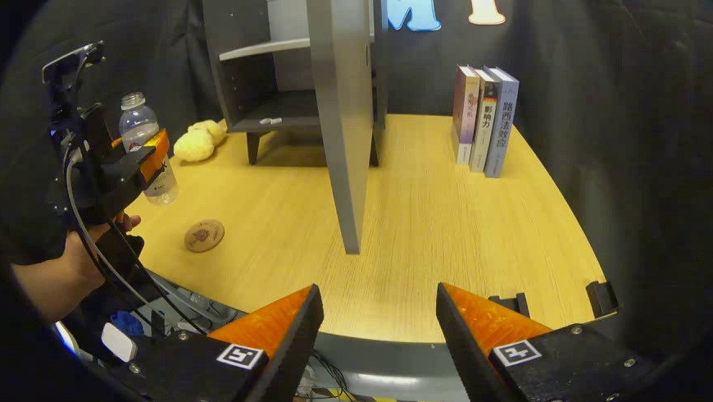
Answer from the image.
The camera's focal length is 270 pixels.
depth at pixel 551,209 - 42.1 cm
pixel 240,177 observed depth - 58.3 cm
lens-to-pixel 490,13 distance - 68.5 cm
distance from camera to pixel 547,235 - 37.9 cm
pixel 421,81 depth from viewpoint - 90.2 cm
